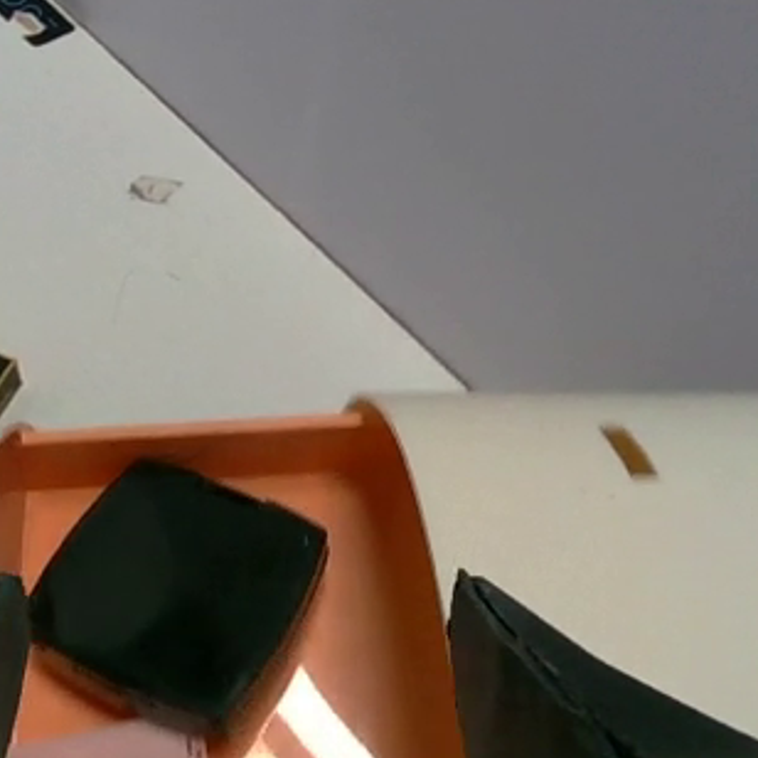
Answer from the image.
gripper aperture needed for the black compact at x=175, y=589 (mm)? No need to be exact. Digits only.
64
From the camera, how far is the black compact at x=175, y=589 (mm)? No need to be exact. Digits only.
253
